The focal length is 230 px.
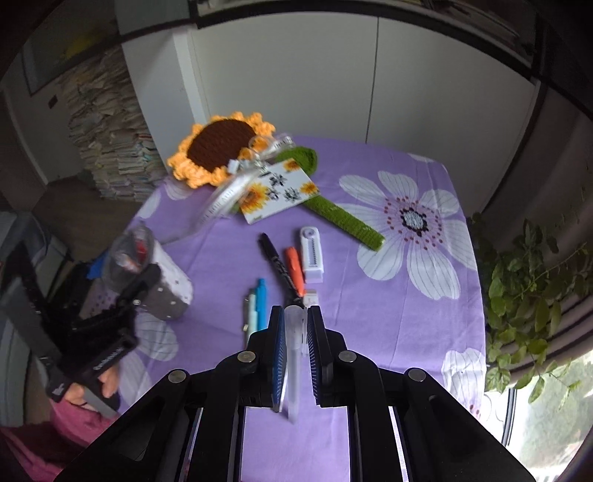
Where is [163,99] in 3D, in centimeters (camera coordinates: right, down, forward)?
(-42.8, -50.1, 52.7)

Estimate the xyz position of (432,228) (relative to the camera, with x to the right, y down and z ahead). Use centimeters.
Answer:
(21.3, -3.9, 30.5)

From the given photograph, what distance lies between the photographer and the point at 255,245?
298 mm

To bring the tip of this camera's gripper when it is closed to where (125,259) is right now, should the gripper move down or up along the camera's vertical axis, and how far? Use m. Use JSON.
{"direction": "up", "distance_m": 0.032}

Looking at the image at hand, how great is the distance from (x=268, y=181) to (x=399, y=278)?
0.226 meters

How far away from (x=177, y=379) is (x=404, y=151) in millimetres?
761

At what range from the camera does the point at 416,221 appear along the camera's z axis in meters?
0.312

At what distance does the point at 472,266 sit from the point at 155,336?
1.445ft

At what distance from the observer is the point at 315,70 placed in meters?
0.466

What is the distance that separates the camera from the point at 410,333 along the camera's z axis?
22.2 cm

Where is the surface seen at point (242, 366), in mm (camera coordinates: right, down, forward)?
(-18, 40, 72)

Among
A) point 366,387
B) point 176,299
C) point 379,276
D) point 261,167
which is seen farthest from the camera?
point 261,167

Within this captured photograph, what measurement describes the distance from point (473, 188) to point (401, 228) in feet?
2.037

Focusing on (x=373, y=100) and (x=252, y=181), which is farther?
(x=373, y=100)

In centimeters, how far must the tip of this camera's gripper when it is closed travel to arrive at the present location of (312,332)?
3.3

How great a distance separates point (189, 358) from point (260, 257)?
0.151 meters

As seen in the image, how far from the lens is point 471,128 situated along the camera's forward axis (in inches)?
17.80

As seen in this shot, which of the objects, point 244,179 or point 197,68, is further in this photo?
point 197,68

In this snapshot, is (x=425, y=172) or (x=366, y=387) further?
(x=425, y=172)

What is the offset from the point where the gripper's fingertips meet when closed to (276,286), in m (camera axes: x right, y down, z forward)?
(-0.022, 0.002, 0.135)

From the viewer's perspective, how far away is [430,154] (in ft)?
1.920

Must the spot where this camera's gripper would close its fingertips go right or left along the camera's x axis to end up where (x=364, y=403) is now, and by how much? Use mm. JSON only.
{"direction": "right", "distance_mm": 19}

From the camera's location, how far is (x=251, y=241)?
0.991ft

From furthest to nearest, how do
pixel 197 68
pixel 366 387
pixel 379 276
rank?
1. pixel 197 68
2. pixel 379 276
3. pixel 366 387

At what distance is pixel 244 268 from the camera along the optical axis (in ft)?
0.916

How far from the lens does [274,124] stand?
64.1cm

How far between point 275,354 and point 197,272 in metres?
0.231
